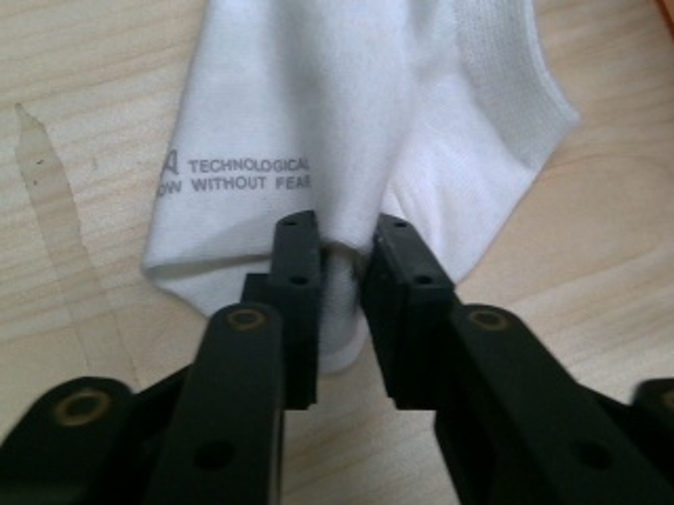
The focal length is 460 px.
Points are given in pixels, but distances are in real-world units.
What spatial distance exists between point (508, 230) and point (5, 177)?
12.5 cm

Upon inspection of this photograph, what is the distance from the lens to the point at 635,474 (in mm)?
49

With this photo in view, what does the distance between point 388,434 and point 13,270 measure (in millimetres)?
99

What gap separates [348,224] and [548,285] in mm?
61

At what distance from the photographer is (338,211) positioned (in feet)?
0.31

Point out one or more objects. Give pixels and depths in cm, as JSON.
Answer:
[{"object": "white sock", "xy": [369, 137], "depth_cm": 9.4}]

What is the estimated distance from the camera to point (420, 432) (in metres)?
0.11

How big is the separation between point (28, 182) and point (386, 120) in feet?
0.28

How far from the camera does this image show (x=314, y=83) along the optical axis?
3.73 inches

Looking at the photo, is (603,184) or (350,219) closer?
(350,219)

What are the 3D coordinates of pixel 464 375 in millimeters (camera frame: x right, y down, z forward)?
(19, 18, 68)

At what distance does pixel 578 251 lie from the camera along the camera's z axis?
123mm

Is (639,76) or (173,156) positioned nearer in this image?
(173,156)

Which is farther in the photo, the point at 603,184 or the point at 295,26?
the point at 603,184

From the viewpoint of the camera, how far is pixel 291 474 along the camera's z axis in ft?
0.36

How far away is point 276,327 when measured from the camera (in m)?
0.07

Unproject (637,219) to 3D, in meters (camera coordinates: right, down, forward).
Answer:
(0.080, -0.009, 0.126)

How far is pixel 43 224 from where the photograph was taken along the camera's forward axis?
106 mm
